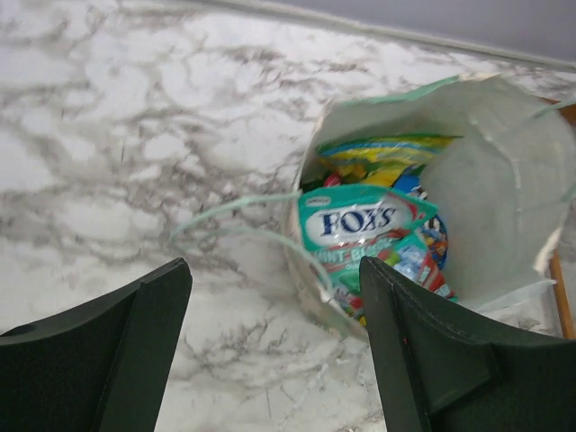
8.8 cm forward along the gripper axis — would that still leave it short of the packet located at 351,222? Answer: Yes
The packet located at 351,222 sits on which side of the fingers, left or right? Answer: right
